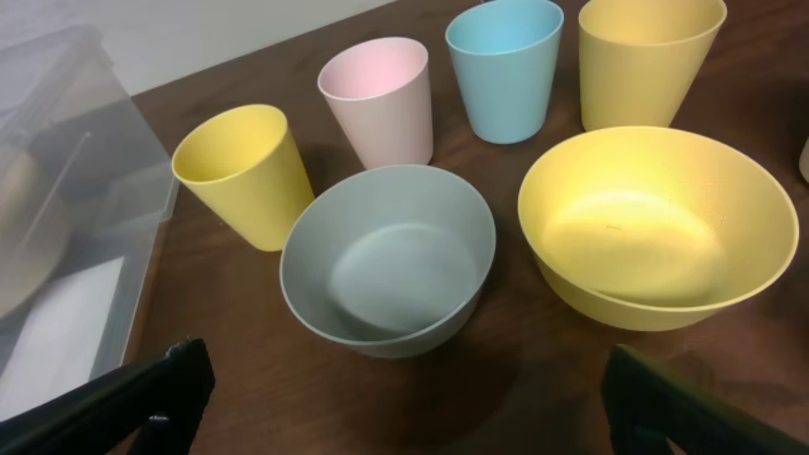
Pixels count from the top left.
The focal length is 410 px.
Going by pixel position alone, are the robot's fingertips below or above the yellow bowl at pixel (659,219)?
In the shot, the robot's fingertips are below the yellow bowl at pixel (659,219).
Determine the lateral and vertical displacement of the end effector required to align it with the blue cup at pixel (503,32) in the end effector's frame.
74 millimetres right and 76 millimetres up.
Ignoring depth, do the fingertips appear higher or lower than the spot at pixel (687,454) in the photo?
The fingertips are higher in the photo.
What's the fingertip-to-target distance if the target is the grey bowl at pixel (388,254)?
It measures 179 millimetres.
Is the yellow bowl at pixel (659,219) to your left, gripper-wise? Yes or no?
no
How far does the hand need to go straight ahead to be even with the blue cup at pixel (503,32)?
The blue cup at pixel (503,32) is 261 millimetres ahead.
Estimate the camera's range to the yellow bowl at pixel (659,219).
Close to 243 millimetres.
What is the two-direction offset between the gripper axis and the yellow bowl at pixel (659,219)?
The sideways and vertical offset from the gripper's axis to the yellow bowl at pixel (659,219) is 153 millimetres right and 26 millimetres down.
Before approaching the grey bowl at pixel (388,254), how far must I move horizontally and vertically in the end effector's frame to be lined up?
To line the gripper up with the grey bowl at pixel (388,254) in its own frame, it should move 9 millimetres left and 60 millimetres down.
